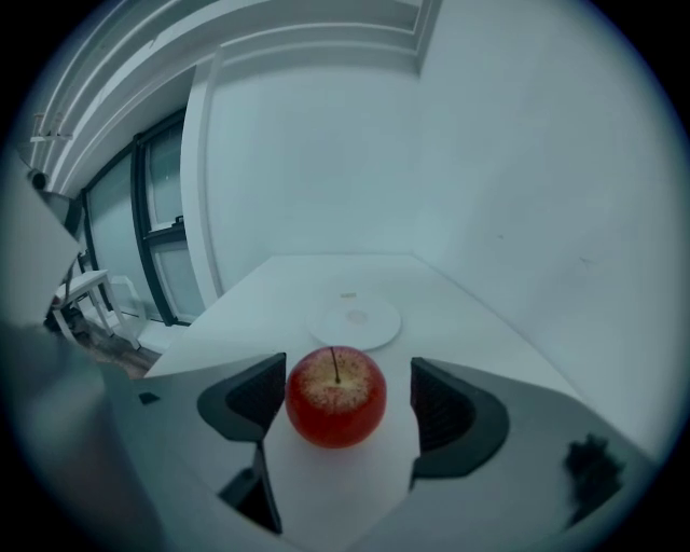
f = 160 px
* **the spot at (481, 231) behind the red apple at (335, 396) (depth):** 248 mm.
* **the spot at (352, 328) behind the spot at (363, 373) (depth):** 183 mm.
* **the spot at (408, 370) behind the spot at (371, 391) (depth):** 122 mm.
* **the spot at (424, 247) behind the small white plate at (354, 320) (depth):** 308 mm.
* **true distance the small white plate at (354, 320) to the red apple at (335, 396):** 212 mm.
